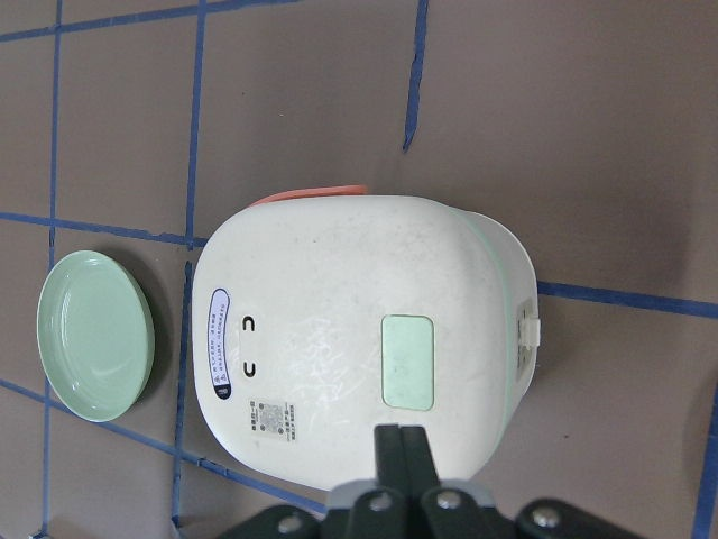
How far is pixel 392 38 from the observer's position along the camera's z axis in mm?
439

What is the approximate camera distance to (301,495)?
20.07 inches

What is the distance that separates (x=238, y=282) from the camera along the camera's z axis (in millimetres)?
288

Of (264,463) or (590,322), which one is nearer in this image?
(264,463)

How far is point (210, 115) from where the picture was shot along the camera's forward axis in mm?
535

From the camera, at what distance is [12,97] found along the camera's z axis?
0.690 m

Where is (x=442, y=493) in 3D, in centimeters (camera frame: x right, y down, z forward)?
(1.7, 5.0, 11.5)

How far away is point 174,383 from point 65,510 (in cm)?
29.0

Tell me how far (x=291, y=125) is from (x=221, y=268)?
0.238 meters

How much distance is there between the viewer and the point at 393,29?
439 mm

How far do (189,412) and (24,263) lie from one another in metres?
0.340

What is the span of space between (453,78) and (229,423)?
0.308m

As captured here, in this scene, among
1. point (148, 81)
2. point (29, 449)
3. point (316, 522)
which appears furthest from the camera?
point (29, 449)

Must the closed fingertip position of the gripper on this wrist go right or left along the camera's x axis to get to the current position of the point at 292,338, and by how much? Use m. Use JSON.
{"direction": "left", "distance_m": 0.049}

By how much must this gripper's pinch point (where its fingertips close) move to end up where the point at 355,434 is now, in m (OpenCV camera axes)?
(-0.016, 0.025, 0.104)

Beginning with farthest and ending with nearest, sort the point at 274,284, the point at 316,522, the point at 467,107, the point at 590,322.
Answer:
1. the point at 467,107
2. the point at 590,322
3. the point at 274,284
4. the point at 316,522

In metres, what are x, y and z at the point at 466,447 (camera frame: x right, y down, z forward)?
(0.049, 0.088, 0.251)

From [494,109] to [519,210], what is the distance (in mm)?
82

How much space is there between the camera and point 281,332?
276 mm

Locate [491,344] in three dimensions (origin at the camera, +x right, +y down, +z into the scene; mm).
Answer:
(60, 37, 245)

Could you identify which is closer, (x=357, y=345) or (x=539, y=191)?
(x=357, y=345)

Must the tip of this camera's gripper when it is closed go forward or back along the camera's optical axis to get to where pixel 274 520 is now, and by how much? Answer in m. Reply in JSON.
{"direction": "back", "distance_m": 0.055}

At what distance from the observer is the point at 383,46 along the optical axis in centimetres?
44.4

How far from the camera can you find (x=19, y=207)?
0.696 meters

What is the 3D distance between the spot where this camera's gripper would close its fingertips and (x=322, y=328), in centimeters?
11.4

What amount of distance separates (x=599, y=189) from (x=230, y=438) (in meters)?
0.300

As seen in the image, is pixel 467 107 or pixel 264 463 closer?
pixel 264 463
